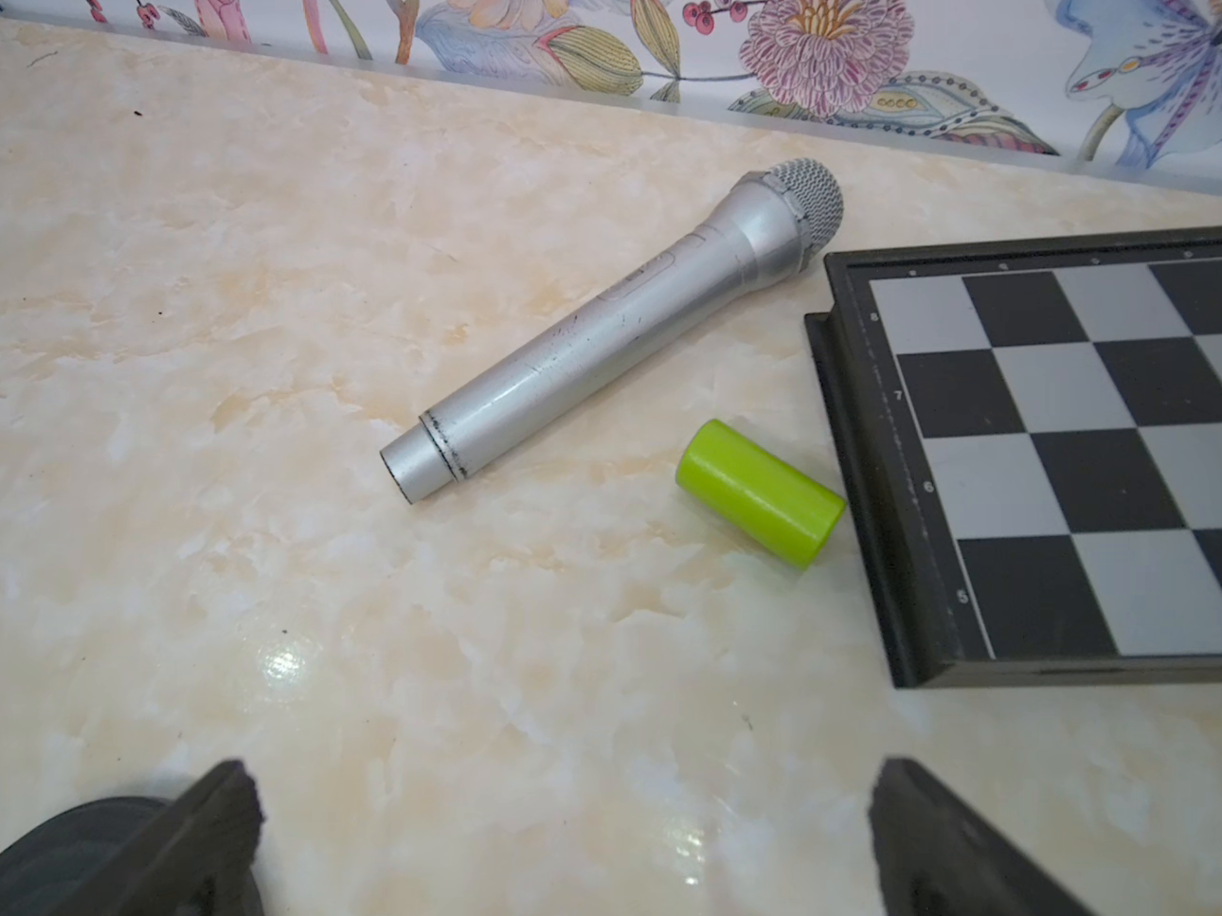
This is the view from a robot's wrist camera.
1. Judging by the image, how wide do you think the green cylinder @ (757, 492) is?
1 in
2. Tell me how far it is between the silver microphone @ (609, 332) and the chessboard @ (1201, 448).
9 in
